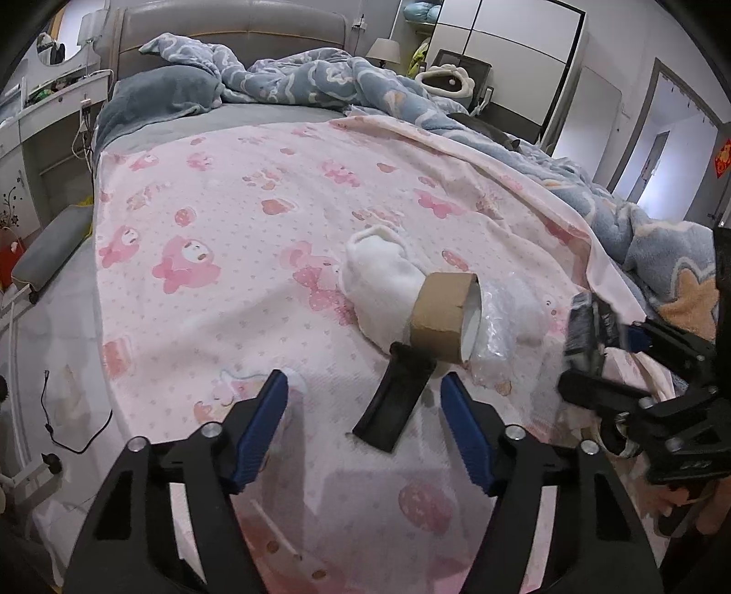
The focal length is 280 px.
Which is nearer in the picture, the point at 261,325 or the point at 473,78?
the point at 261,325

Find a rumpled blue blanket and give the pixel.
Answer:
(343,78)

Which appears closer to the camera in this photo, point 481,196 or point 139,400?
point 139,400

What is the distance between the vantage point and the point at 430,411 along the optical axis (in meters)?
0.14

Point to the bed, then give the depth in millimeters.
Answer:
[229,220], 214 millimeters

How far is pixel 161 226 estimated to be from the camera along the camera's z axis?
0.650 ft

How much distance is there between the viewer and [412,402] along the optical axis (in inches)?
4.92

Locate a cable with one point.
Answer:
(50, 429)

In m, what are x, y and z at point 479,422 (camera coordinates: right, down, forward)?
(0.038, 0.039, 0.080)

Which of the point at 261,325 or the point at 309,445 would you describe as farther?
the point at 261,325

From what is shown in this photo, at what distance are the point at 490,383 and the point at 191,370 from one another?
171 mm

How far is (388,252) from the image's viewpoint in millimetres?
128

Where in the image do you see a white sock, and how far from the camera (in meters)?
[379, 283], 0.124 meters

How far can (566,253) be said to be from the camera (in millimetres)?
271

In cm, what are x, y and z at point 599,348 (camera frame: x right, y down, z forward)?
(12.8, 2.5, 11.1)

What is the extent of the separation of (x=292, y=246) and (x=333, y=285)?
0.163 ft

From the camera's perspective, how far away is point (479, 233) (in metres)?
0.29

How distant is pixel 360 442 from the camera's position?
0.12 metres

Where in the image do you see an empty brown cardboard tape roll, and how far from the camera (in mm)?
[443, 315], 108 mm

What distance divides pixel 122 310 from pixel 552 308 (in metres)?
0.35

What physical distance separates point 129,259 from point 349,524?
239mm

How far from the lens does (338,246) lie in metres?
0.22
